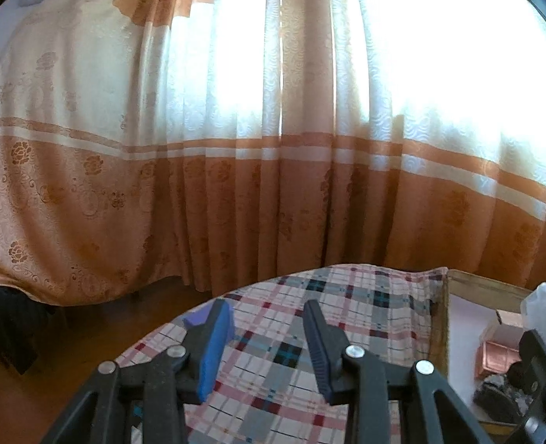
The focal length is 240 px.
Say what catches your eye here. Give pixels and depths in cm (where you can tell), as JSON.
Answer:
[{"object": "tray", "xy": [463, 330]}, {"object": "plaid tablecloth", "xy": [272, 416], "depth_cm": 12.9}]

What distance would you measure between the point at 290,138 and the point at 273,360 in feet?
1.68

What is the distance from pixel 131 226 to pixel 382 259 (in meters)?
0.96

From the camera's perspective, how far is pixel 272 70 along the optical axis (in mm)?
538

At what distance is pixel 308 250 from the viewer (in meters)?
0.61

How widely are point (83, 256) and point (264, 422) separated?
36.41 inches

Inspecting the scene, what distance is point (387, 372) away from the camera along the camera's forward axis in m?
0.06

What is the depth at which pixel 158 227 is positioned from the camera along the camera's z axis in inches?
41.32

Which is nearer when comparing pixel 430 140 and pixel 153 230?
pixel 430 140

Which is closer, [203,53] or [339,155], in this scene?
[339,155]

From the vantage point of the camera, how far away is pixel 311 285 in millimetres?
278

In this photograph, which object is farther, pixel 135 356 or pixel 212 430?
pixel 135 356

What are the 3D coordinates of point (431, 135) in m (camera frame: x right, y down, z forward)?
(0.314, -0.180, 0.377)

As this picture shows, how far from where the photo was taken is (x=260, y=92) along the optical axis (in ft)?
1.99

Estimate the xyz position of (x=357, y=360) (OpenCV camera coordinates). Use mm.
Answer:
(29, 45, 66)

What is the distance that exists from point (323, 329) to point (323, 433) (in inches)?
4.25

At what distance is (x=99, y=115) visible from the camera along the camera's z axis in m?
0.68

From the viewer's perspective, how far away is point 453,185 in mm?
388
